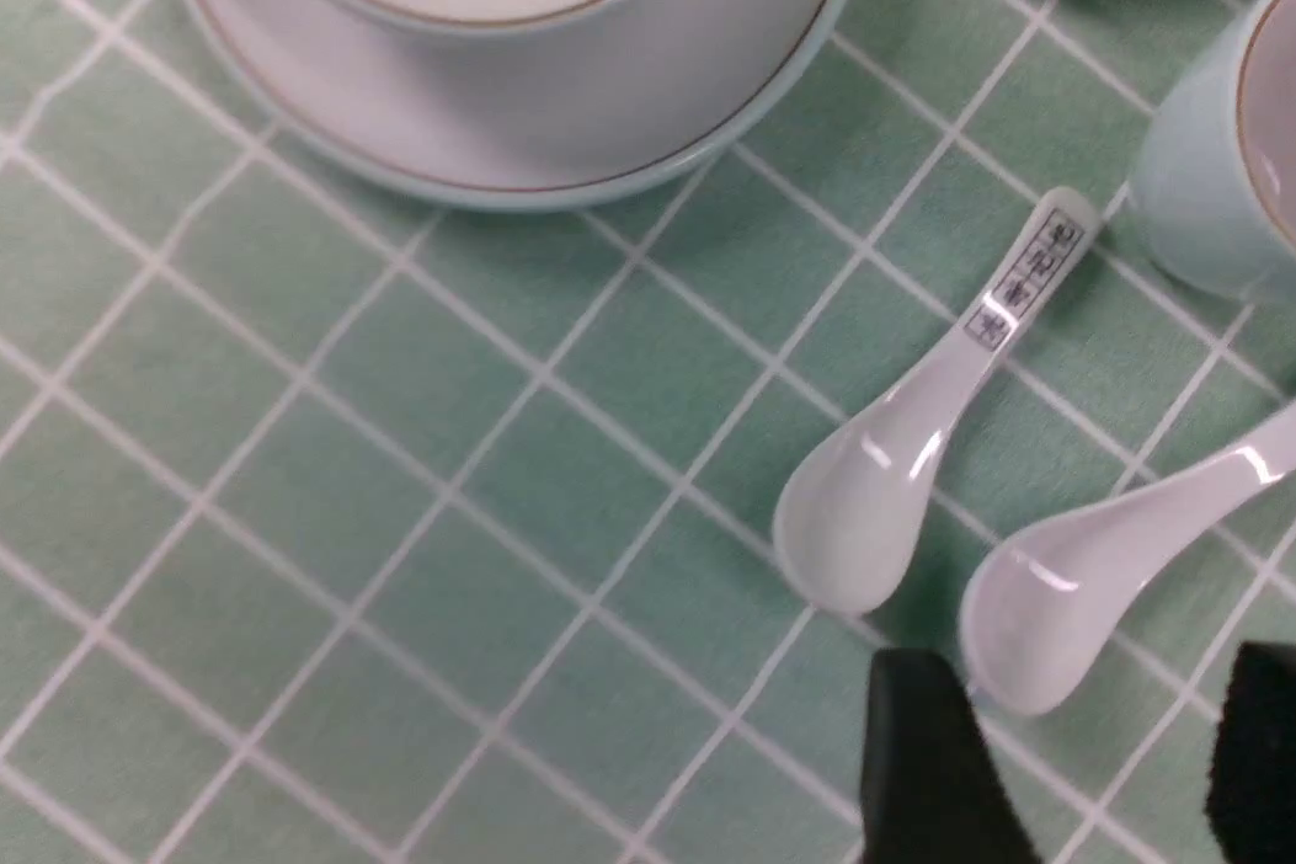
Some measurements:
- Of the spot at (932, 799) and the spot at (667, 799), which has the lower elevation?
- The spot at (667, 799).
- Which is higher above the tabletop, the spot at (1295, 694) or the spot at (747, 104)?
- The spot at (1295, 694).
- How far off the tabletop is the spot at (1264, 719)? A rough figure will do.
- Approximately 0.19 m.
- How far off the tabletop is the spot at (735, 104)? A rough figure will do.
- Approximately 0.02 m.
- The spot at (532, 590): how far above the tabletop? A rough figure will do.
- Approximately 0.00 m.
